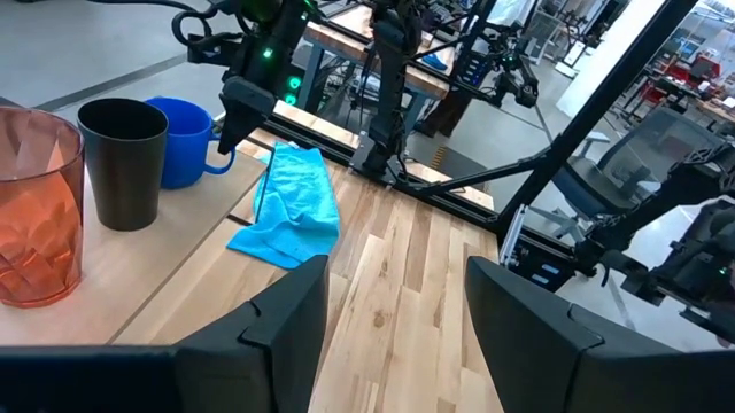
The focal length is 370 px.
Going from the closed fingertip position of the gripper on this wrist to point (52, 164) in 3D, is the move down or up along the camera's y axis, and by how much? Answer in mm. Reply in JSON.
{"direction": "up", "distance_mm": 56}

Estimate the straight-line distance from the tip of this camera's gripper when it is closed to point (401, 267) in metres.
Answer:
0.654

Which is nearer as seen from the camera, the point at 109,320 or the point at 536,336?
the point at 536,336

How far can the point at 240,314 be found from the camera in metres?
0.070

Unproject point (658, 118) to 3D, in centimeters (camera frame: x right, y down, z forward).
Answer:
(195.4, -61.6, 249.3)

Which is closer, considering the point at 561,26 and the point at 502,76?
the point at 502,76

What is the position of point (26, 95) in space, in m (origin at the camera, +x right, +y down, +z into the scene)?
(-1.970, -0.654, 2.115)

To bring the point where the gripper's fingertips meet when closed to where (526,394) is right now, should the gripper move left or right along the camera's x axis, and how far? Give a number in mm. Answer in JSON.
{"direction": "right", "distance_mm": 20}

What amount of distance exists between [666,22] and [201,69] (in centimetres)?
315.6

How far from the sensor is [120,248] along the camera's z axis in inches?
15.71

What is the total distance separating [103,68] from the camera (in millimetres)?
2584

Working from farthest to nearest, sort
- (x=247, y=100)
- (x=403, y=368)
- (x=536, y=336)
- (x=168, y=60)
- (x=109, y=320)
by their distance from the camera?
(x=168, y=60), (x=403, y=368), (x=247, y=100), (x=109, y=320), (x=536, y=336)

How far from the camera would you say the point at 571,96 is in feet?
16.705

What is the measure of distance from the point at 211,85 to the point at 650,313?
11.912ft

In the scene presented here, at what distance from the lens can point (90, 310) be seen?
1.126 ft

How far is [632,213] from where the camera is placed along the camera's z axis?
85.2cm

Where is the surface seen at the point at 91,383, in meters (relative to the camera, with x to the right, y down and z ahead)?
(-0.027, 0.017, 0.035)

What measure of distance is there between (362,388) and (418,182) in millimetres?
569

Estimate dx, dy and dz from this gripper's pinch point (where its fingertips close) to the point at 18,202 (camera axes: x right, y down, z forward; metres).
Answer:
(-0.250, -0.024, 0.142)

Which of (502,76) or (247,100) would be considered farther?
(502,76)

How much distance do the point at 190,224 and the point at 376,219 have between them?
45.0 centimetres

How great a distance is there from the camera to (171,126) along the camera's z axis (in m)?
0.492

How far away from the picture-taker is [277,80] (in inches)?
17.53

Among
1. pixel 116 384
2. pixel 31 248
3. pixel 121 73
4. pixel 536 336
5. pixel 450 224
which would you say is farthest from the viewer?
pixel 121 73

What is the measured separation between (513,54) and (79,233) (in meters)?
1.915

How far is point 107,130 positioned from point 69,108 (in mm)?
2399

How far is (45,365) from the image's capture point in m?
0.035
